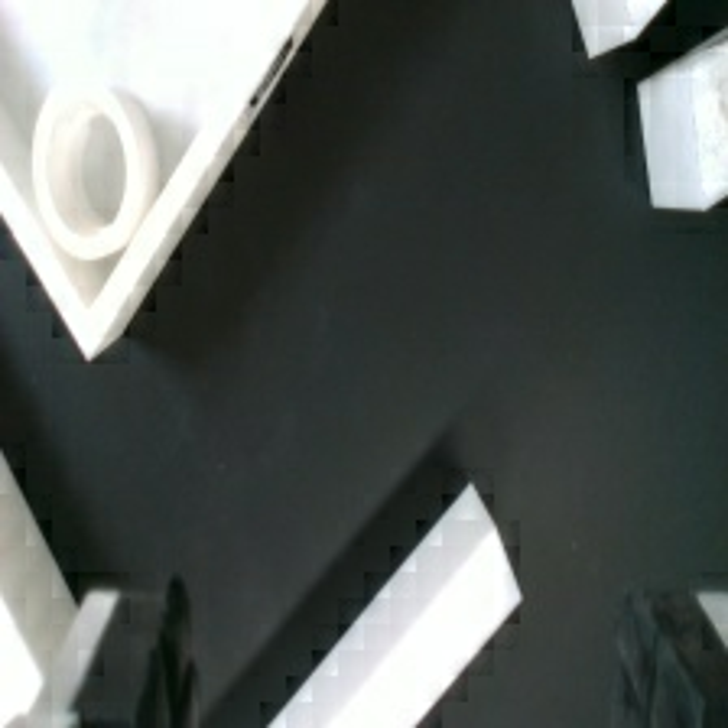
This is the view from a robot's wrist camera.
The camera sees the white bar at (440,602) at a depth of 19.7 cm.
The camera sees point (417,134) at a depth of 20.5 cm.
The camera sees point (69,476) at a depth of 19.9 cm.
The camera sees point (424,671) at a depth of 19.8 cm.
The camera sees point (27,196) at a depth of 16.8 cm.
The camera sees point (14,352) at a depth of 19.3 cm.
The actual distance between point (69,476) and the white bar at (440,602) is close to 14.5 cm.
